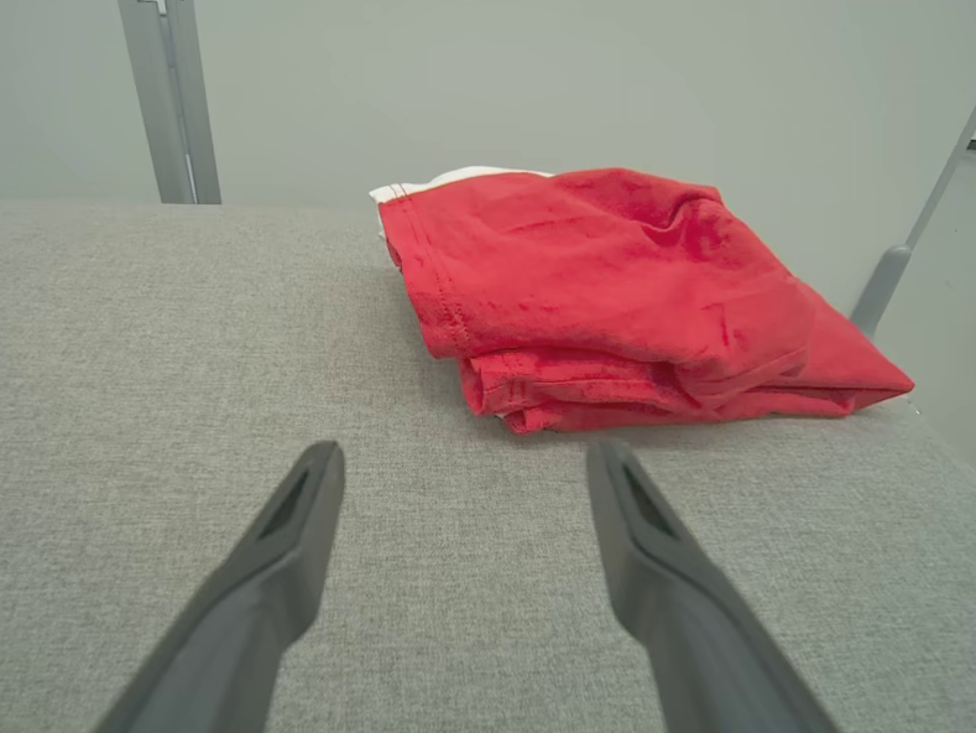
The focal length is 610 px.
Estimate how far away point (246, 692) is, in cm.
6.9
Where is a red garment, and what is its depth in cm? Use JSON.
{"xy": [616, 311], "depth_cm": 23.3}
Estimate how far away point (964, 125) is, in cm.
75.6
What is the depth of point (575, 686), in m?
0.183
